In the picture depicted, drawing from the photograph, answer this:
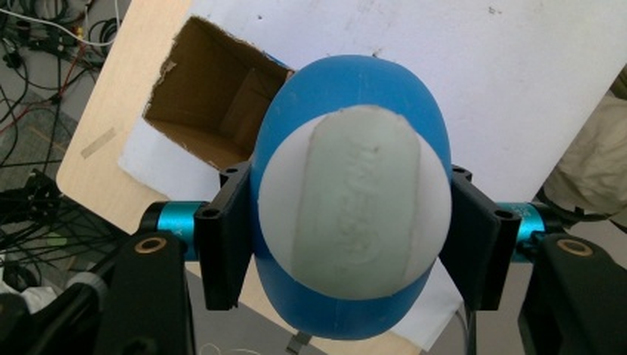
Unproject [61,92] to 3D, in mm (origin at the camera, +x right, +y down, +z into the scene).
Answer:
(-949, -320, 1197)

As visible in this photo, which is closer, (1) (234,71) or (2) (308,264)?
(2) (308,264)

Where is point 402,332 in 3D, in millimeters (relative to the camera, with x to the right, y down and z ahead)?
(121, 209, 432)

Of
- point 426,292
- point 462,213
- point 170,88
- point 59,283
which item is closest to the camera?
point 462,213

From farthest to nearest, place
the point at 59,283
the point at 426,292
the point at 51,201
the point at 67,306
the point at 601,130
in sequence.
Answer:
1. the point at 59,283
2. the point at 51,201
3. the point at 601,130
4. the point at 426,292
5. the point at 67,306

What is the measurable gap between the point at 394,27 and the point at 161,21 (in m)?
0.316

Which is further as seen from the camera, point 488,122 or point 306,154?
point 488,122

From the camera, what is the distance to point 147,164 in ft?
1.481

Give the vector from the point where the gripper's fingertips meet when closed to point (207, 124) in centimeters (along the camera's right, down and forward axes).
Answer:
(-13.9, -7.2, 27.8)

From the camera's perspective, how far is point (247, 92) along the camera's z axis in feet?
1.384

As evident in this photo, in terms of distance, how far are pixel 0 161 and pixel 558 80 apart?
1.746 metres

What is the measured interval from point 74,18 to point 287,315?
150.5 centimetres

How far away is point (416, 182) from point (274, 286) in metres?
0.053

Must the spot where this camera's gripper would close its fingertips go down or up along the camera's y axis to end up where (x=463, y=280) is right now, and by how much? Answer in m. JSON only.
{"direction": "down", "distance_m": 0.021}

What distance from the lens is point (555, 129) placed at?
38.3 centimetres

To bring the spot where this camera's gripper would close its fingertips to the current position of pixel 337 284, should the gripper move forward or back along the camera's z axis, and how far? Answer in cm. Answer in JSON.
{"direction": "back", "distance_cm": 4.2}

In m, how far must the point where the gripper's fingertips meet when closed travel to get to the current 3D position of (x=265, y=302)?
0.407

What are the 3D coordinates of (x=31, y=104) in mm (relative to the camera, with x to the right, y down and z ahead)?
(-1076, -280, 1216)

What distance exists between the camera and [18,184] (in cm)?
125.5

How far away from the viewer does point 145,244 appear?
0.071 m

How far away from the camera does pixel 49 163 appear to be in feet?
4.029

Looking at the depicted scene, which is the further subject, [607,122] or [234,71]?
[607,122]

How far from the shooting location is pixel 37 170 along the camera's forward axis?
1.230 metres

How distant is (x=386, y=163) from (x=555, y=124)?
0.423 m

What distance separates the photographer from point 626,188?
48.3 cm

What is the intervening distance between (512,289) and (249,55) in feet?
3.447

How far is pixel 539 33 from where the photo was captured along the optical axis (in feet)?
1.230
